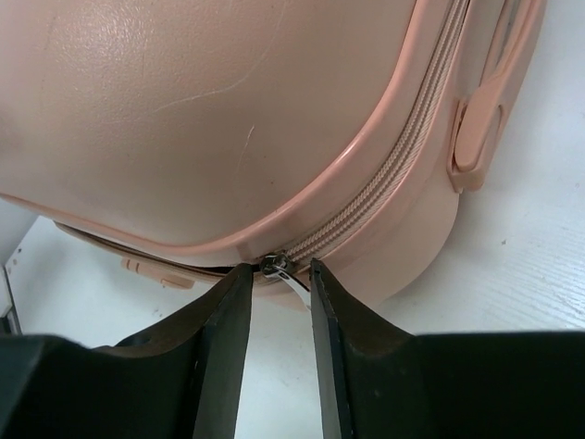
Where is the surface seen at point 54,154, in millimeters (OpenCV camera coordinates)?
(-90, -25, 137)

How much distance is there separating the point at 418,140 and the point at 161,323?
0.104 m

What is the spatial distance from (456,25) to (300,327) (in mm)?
216

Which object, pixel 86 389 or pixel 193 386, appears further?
pixel 193 386

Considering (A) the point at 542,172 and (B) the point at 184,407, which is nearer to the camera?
(B) the point at 184,407

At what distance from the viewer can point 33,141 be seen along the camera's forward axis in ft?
0.449

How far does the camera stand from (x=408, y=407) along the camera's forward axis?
0.034m

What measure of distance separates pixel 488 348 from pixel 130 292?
45.2 centimetres

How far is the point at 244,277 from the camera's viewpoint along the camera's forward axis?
5.02 inches

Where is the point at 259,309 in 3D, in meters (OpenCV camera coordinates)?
(-0.027, 0.075, 0.305)

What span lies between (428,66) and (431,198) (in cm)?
5.6

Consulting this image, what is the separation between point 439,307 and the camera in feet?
0.737

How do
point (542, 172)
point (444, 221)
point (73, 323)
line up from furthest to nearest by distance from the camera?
1. point (73, 323)
2. point (542, 172)
3. point (444, 221)

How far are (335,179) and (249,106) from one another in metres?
0.038

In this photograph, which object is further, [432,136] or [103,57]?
[432,136]

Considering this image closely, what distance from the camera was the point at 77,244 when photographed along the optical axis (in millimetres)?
575

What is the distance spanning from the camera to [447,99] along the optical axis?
0.136m

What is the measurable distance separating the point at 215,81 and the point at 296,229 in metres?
0.059

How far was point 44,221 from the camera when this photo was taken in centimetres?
71.6

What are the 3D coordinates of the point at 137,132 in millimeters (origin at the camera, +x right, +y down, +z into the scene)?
(-51, -28, 120)

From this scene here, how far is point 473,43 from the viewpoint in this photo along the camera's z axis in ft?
0.474

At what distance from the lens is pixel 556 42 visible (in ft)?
0.845

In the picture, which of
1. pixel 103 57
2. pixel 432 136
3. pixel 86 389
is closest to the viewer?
pixel 86 389
